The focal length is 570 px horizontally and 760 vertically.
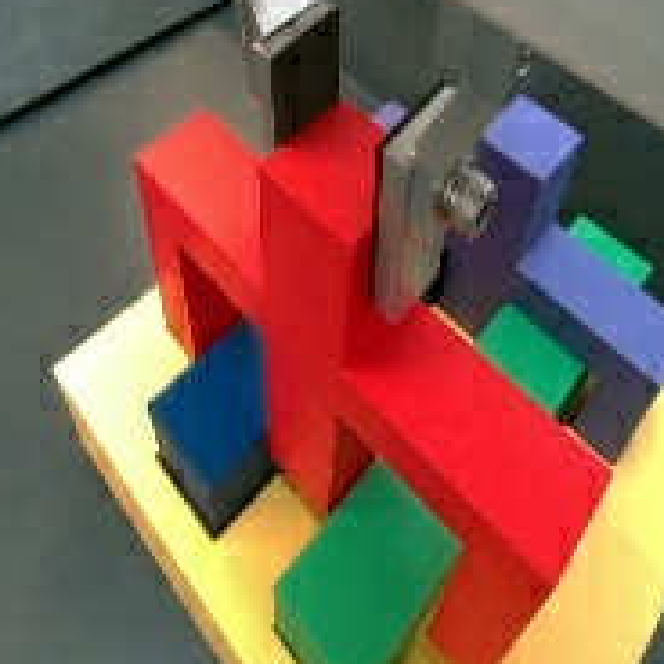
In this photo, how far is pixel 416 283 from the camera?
129 mm

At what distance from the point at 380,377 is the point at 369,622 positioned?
0.065 meters

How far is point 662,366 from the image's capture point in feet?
0.692

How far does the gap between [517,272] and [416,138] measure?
14.1 centimetres

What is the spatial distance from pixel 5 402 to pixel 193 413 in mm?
157

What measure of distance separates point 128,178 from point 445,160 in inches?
13.05

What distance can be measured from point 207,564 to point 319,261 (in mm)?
117

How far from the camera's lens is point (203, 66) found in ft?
1.525

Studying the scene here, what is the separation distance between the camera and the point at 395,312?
128mm

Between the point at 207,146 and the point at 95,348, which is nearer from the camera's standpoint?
the point at 207,146

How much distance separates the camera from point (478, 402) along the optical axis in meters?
0.142

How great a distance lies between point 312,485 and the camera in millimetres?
193

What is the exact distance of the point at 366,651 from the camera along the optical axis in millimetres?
167

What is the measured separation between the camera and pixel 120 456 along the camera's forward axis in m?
0.227

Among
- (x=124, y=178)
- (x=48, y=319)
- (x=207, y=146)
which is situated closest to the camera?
(x=207, y=146)

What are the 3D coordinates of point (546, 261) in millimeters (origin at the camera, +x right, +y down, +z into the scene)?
(89, -22, 235)

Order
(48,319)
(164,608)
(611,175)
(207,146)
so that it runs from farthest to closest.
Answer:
(611,175) > (48,319) > (164,608) > (207,146)

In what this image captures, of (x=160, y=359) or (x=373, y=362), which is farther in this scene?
(x=160, y=359)

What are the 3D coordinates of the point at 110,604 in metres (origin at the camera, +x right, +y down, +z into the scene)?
(-0.101, 0.093, 0.250)

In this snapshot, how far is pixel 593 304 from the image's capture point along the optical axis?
0.737 feet

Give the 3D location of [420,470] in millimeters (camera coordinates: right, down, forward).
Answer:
(22, 26, 138)

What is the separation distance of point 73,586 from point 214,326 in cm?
11.8

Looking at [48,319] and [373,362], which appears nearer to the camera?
[373,362]
